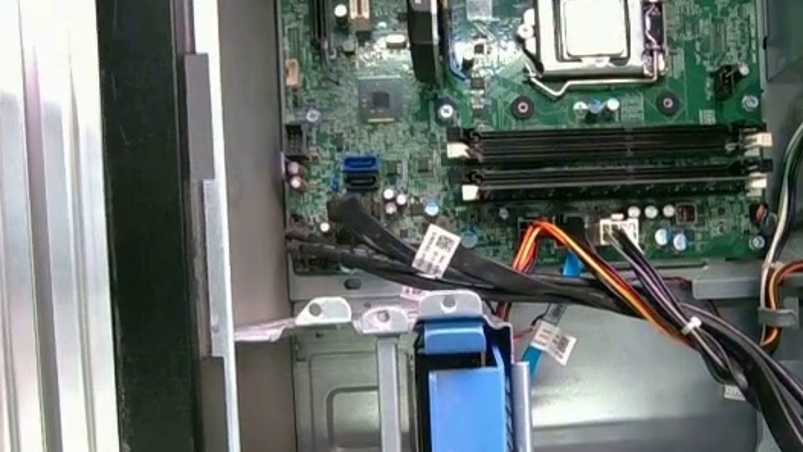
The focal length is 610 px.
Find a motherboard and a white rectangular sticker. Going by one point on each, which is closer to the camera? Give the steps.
Motherboard: at (490, 77), depth ≈ 30.4 cm
White rectangular sticker: at (440, 245), depth ≈ 23.2 cm
Depths: 23.2 < 30.4
Closer: white rectangular sticker
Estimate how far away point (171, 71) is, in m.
0.144
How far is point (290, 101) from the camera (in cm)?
29.9
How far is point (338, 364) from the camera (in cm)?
31.7
